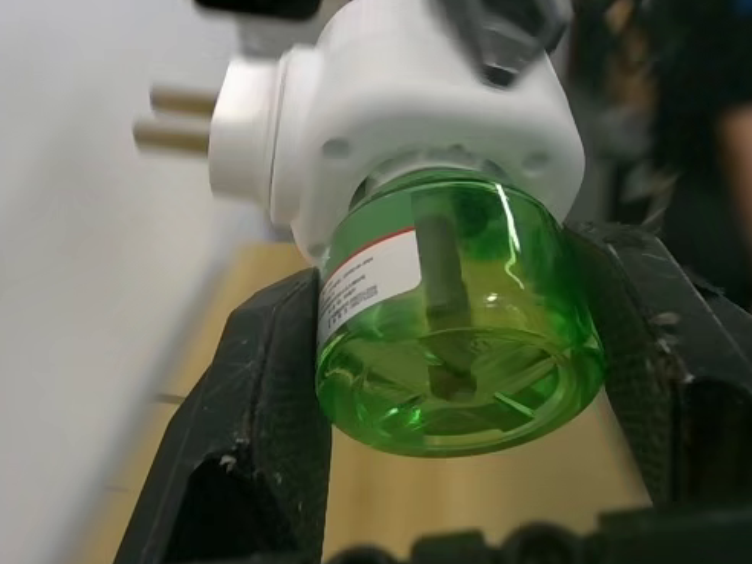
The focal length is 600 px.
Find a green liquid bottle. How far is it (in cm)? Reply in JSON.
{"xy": [460, 347], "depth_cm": 7.9}
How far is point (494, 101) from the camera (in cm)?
10.0
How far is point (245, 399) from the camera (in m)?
0.067
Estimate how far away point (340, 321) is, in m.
0.081
